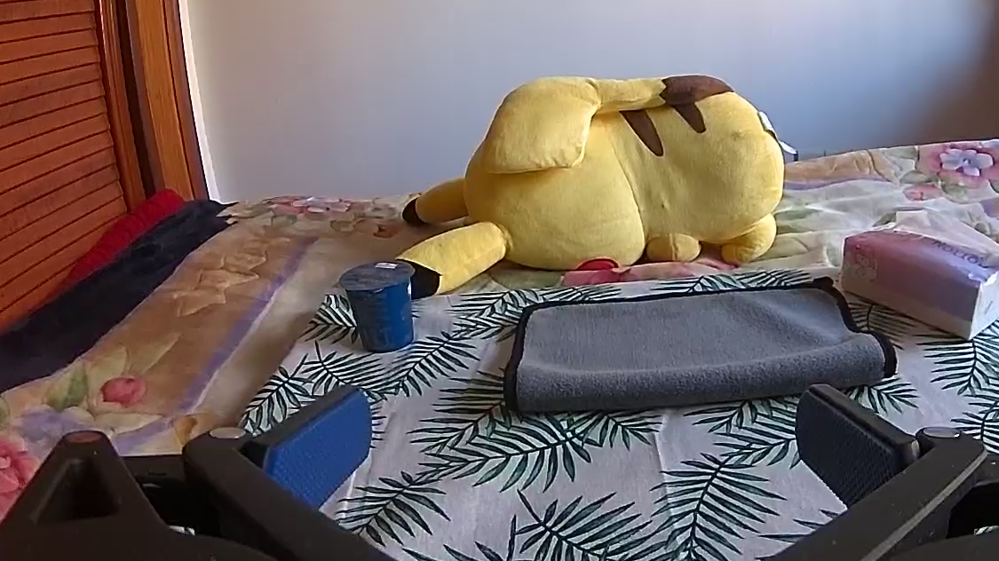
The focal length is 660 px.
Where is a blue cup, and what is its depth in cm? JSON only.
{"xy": [379, 305], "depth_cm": 55.7}
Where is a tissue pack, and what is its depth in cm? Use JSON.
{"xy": [927, 281], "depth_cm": 54.3}
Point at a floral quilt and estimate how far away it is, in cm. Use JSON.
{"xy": [49, 386], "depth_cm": 44.0}
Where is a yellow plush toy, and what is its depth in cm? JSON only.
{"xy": [624, 173], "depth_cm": 77.2}
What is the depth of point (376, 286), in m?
0.56
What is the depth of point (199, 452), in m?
0.08
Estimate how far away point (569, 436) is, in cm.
44.4
